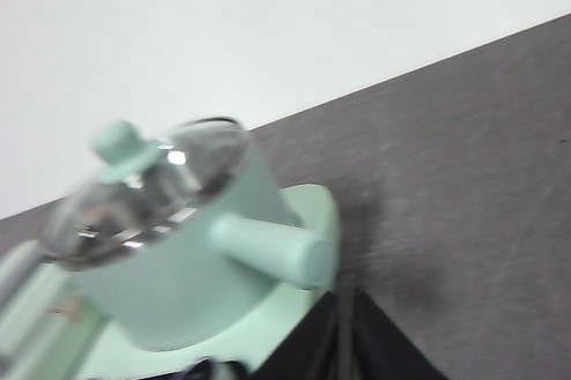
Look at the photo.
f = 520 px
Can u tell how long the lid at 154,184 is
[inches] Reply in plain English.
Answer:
6.0 inches.
